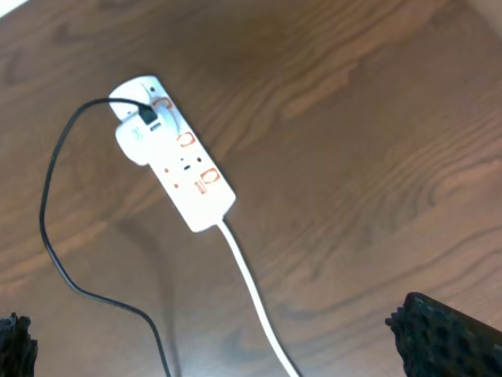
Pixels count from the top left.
the white power-strip socket at pixel column 181, row 164 ahead of fingertips along the approach axis = 343 millimetres
fingertip-to-white power-strip socket at pixel column 181, row 164 lateral offset = left: 24 millimetres
